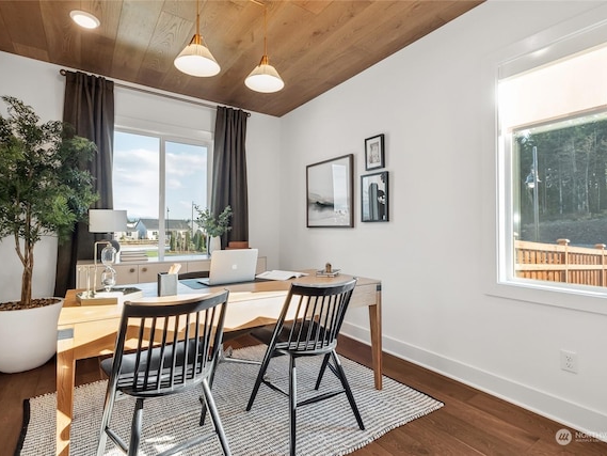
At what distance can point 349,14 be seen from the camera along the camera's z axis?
8.00ft

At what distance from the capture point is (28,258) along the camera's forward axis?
262cm

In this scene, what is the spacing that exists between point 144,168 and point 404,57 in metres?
2.97

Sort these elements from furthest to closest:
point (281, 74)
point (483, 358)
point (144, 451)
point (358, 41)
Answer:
point (281, 74)
point (358, 41)
point (483, 358)
point (144, 451)

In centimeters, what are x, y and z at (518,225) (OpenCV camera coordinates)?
(147, -1, 230)

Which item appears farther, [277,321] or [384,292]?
[384,292]

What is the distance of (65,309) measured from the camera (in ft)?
4.98

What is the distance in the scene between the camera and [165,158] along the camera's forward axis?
3.91m

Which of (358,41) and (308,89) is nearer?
(358,41)

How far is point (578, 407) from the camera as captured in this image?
6.32 ft

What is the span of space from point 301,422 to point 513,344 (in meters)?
1.47

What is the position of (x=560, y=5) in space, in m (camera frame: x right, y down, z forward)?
(1.51, -1.31, 2.00)

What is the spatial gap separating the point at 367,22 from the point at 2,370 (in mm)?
3825

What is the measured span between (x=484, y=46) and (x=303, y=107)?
224 cm

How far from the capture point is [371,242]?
3.26 metres

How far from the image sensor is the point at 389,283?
308 centimetres

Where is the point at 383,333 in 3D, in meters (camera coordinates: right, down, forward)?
(0.75, 1.00, 3.15)

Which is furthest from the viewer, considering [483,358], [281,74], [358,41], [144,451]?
[281,74]

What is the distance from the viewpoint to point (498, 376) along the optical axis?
2.29 metres

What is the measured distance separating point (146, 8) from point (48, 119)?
1.65 metres

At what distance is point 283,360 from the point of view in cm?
281

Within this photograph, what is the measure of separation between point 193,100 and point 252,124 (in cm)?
81

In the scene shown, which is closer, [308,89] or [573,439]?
[573,439]
